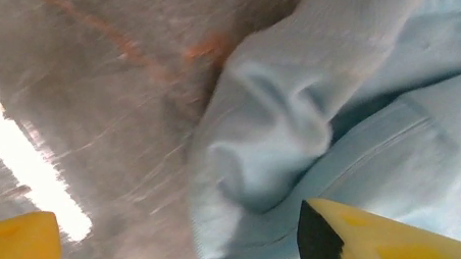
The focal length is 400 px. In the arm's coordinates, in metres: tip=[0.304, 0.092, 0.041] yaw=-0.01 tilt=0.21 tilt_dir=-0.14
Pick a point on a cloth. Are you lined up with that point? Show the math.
Cloth: at (364, 102)
Spot straight below the gripper: (156, 141)
Gap right in the image: about 0.061 m
Gap up in the image: about 0.011 m
Image right, in the arm's axes = (cos(yaw), sin(yaw)) = (cos(-0.01), sin(-0.01)) = (1.000, -0.010)
Image up, in the arm's axes = (-sin(yaw), cos(yaw)) = (0.010, 1.000)
Move = gap right * image right + gap up * image up = 0.061 * (1.000, -0.010) + 0.011 * (0.010, 1.000) = (0.061, 0.010) m
New position = tip + move = (0.304, 0.092) + (0.061, 0.010) = (0.365, 0.102) m
Length of the move = sqrt(0.061^2 + 0.010^2) = 0.062 m
Lined up (within 0.02 m)? 0.062 >= 0.02, so no
